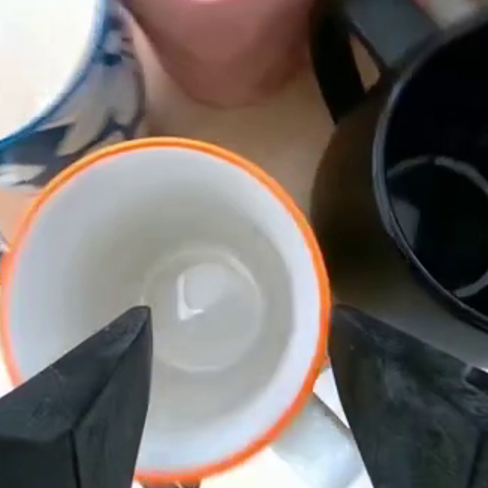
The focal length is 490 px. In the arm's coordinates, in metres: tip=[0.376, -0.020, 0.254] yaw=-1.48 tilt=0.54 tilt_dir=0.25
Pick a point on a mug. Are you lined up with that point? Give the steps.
Mug: at (165, 229)
Spot straight below the gripper: (244, 334)
Gap right in the picture ≈ -0.023 m
Gap up in the picture ≈ 0.031 m
Picture right, in the arm's axes = (cos(yaw), sin(yaw)) = (cos(-1.48), sin(-1.48)) = (0.091, -0.996)
Picture up, in the arm's axes = (-sin(yaw), cos(yaw)) = (0.996, 0.091)
Move = gap right · picture right + gap up · picture up = -0.023 · (0.091, -0.996) + 0.031 · (0.996, 0.091) = (0.029, 0.026) m
Goal = tip + move = (0.376, -0.020) + (0.029, 0.026) = (0.405, 0.006) m
Length of the move = √(0.029² + 0.026²) = 0.039 m
Lined up (within 0.02 m)? 0.039 ≥ 0.02, so no
